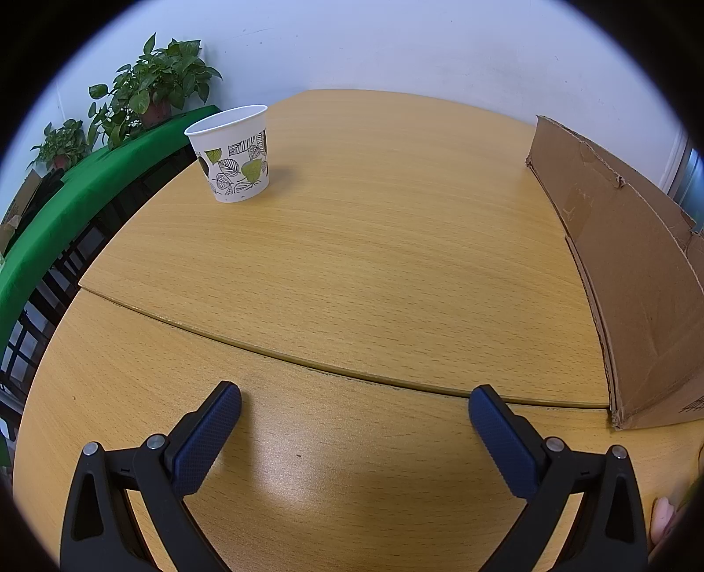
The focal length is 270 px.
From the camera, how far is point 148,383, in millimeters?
It's about 113 mm away.

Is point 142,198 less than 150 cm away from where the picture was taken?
Yes

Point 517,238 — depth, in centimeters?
About 17.9 cm from the camera.

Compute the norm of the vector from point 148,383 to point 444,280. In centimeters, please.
My estimate is 18.0 cm.

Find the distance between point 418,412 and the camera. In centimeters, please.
Roughly 11.0 cm from the viewpoint.

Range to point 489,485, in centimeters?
About 8.6 cm.

